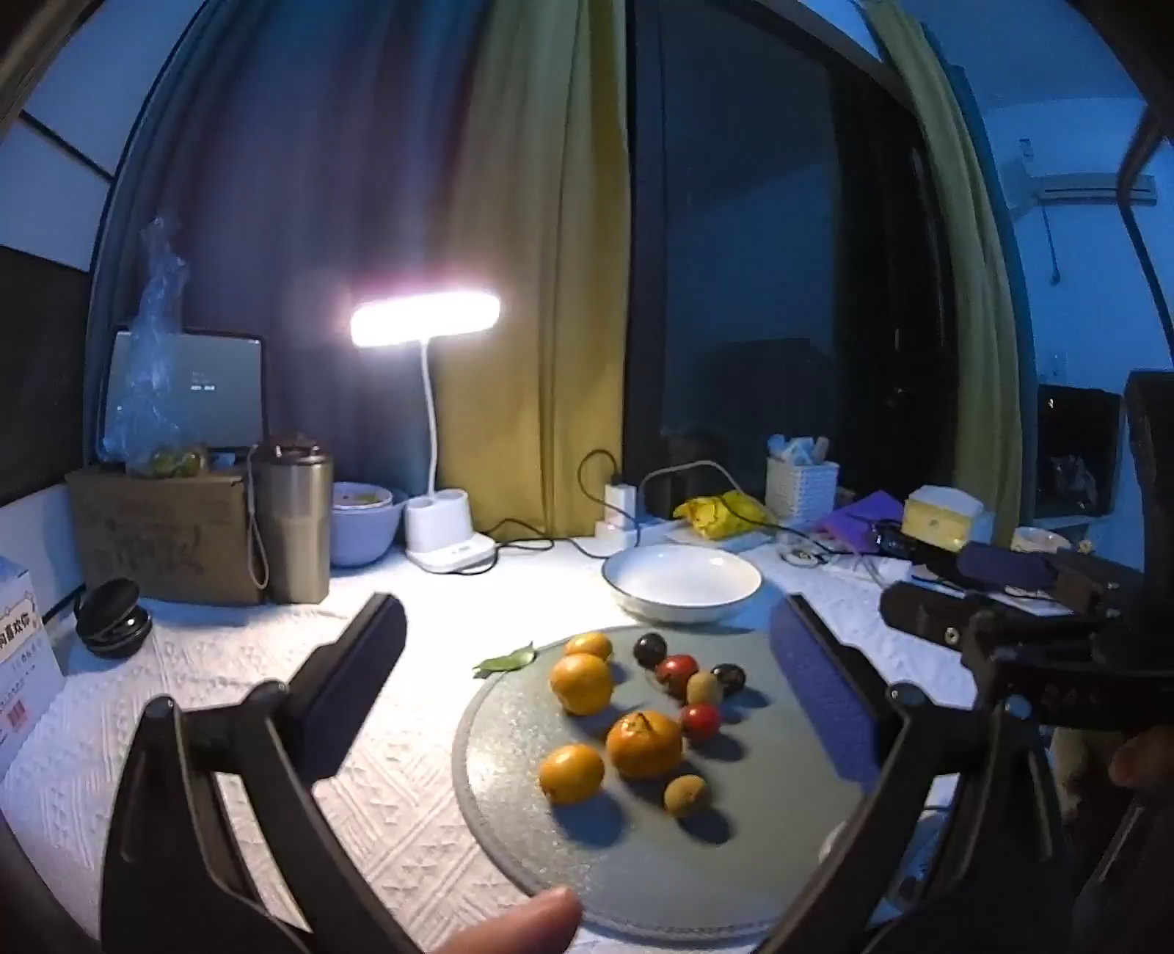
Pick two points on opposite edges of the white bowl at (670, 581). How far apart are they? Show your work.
Actual size ≈ 17.0 cm
Opposite edges: (605, 580), (759, 587)
Size in the image = √((759 − 605)² + (587 − 580)²) = 154 px
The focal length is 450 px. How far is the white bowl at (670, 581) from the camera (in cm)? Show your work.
Distance from the camera = focal length × actual size ÷ size in the image = 450 × 17.0 ÷ 154 = 49.7 cm
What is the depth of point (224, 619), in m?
0.312
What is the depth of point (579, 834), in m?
0.176
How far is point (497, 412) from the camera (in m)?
0.587
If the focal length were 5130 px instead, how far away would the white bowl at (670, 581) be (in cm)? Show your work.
Distance from the camera = focal length × actual size ÷ size in the image = 5130 × 17.0 ÷ 154 = 566.3 cm
